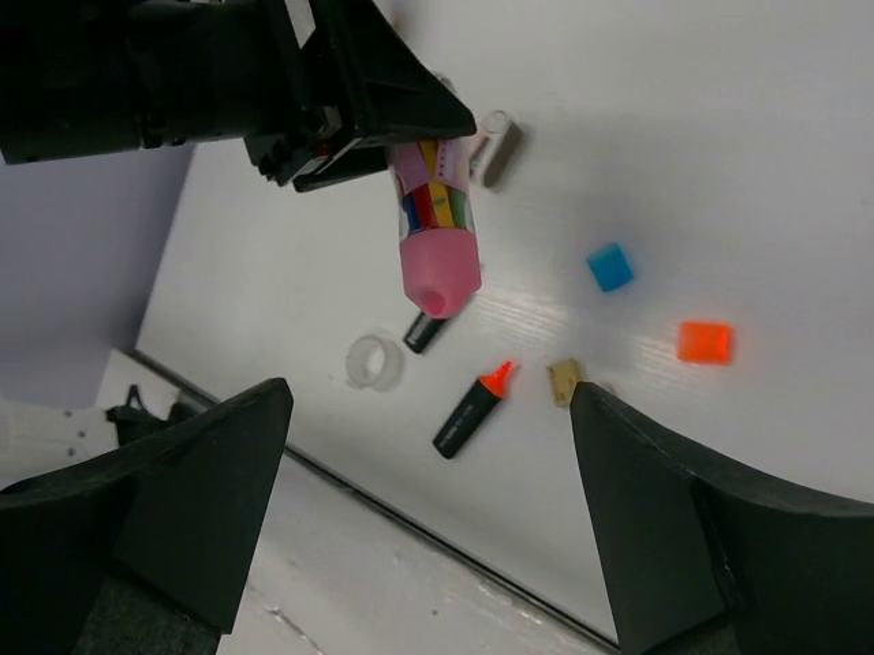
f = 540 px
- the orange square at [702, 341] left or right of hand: right
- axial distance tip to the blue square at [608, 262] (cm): 21.1
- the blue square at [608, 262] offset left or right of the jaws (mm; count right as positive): 123
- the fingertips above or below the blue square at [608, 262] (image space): below
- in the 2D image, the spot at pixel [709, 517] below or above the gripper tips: below
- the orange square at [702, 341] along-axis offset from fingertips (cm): 13.9
